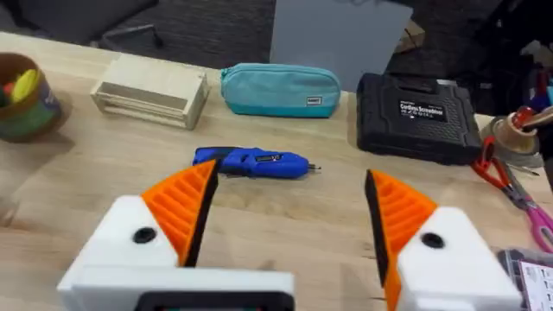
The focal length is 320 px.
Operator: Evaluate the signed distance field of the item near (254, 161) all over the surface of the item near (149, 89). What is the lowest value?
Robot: 6 centimetres.
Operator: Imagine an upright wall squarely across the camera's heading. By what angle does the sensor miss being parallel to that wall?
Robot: 60 deg.
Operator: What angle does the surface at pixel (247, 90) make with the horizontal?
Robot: 65 deg.
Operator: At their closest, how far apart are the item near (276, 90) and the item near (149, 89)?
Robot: 3 centimetres.
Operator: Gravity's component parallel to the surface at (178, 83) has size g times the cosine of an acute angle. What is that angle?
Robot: 88 deg.
